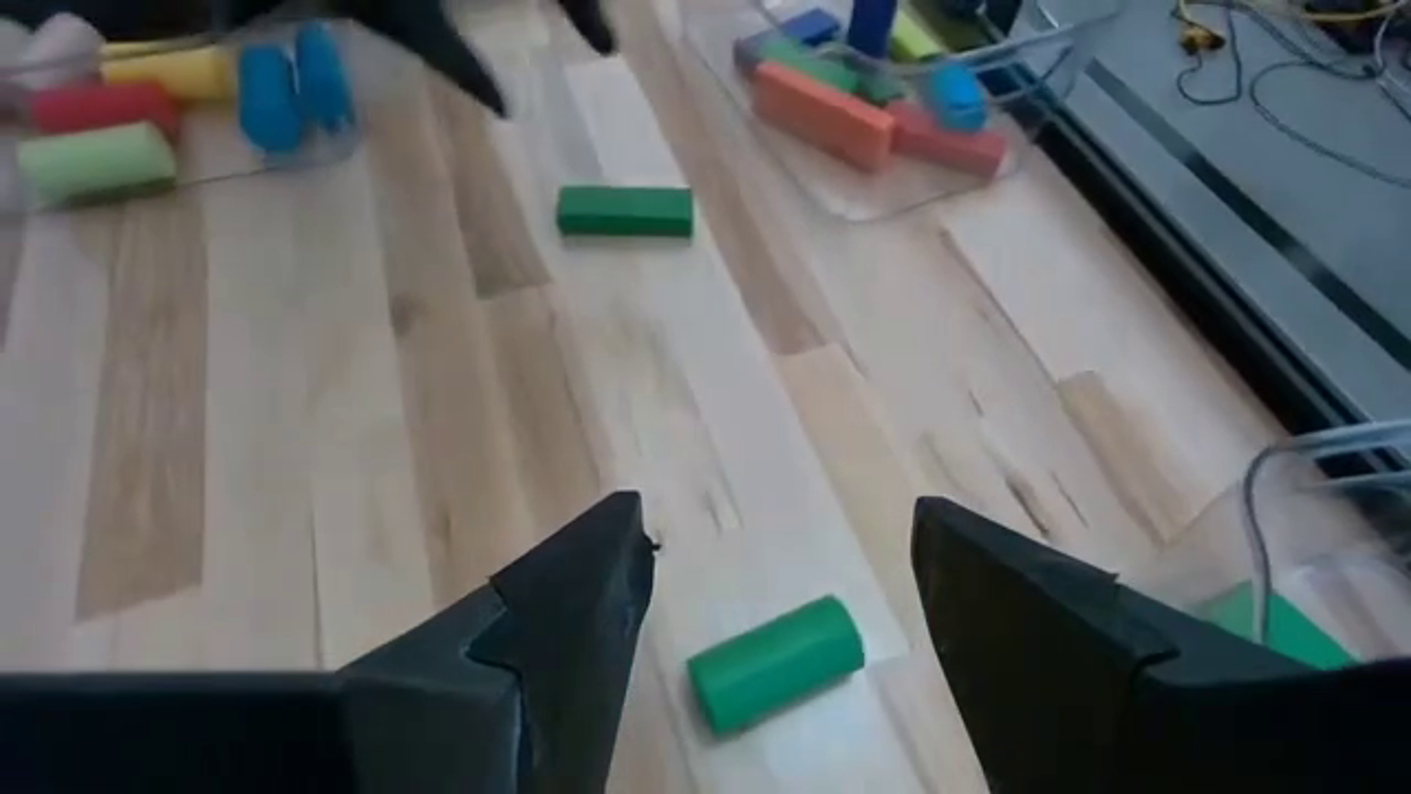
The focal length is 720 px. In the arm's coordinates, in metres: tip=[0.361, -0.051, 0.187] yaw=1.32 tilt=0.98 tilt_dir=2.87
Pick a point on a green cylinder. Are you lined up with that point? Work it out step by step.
Green cylinder: pixel (772, 658)
Spot straight below the gripper: (732, 747)
Error right in the picture ≈ 0.013 m
Error up in the picture ≈ 0.024 m
Picture right, in the arm's axes = (cos(yaw), sin(yaw)) = (cos(1.32), sin(1.32)) = (0.248, 0.969)
Picture up, in the arm's axes = (-sin(yaw), cos(yaw)) = (-0.969, 0.248)
Move = error right · picture right + error up · picture up = 0.013 · (0.248, 0.969) + 0.024 · (-0.969, 0.248) = (-0.020, 0.019) m
Target = tip + move = (0.361, -0.051) + (-0.020, 0.019) = (0.341, -0.032) m
Distance to move = √((-0.020)² + 0.019²) = 0.028 m
Lined up (within 0.02 m)? 0.028 ≥ 0.02, so no
